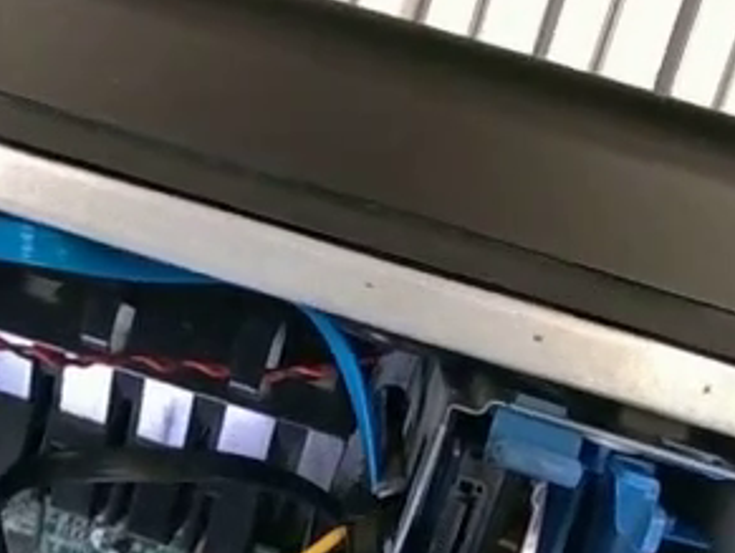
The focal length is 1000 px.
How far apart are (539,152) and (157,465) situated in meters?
0.132

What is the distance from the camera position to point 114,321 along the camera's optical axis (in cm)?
22.5

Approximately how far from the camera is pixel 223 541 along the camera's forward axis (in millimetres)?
245

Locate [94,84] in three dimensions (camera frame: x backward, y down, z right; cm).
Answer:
(-16.2, -3.1, -4.5)

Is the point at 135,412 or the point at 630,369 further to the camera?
the point at 135,412

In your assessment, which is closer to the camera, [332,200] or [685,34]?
[332,200]

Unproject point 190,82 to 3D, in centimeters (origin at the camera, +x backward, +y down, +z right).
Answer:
(-16.1, -3.1, -2.9)

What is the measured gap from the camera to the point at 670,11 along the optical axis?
1.094 ft

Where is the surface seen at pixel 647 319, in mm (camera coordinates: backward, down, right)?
(-162, 7, 44)

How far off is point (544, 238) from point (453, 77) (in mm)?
30

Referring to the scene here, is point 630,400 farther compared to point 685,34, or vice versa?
point 685,34

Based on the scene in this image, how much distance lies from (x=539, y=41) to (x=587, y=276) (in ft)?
0.624

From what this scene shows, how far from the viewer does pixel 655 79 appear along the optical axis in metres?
0.335

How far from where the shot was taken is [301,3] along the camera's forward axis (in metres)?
0.167

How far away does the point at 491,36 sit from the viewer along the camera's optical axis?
336mm

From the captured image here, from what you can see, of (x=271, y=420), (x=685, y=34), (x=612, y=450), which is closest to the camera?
(x=612, y=450)

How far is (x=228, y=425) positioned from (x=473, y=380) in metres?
0.078

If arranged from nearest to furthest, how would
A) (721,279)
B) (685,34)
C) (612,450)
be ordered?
(721,279) < (612,450) < (685,34)

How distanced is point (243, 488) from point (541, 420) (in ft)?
0.302

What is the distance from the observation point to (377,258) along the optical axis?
164 mm

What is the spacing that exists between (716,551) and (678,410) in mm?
65

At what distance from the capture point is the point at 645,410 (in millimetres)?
164

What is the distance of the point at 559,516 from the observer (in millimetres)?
221
